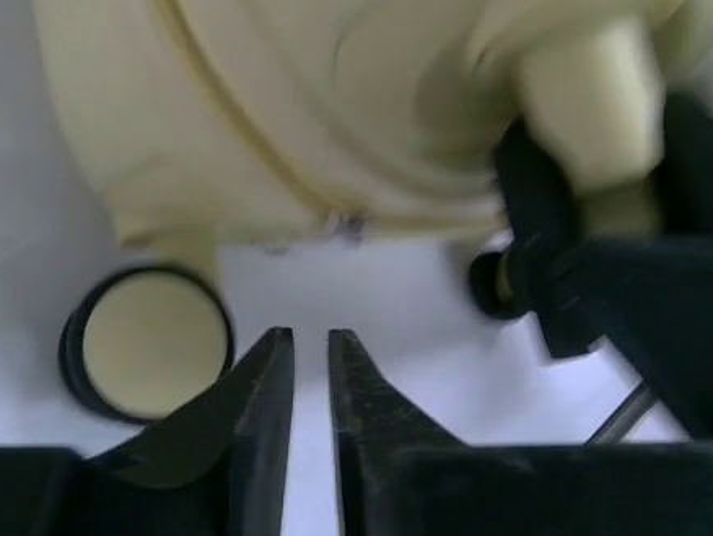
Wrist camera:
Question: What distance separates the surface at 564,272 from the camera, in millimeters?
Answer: Approximately 131 mm.

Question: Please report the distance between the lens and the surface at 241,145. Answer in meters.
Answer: Approximately 0.175 m.

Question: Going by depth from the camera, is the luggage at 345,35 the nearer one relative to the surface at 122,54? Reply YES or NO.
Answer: YES.

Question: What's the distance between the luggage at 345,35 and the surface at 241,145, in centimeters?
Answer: Approximately 4.6 cm.

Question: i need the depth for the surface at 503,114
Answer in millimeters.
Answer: Approximately 158 mm.

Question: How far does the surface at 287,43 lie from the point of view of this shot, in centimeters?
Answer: Approximately 15.3 cm.

